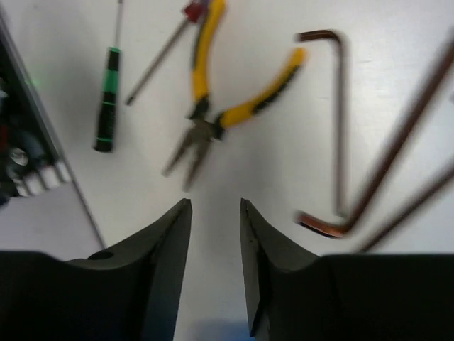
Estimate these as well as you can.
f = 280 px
Operator: If a finger tracing straight across the picture must touch the hex key located at x=330, y=230 before the black-handled screwdriver located at x=108, y=111, does it start from the left or right?
Robot: Right.
Operator: If a sheet slid horizontally across the camera's lens and covered the hex key located at x=330, y=230 before the black-handled screwdriver located at x=108, y=111, which side did it come in from, right or left?
Robot: Right.
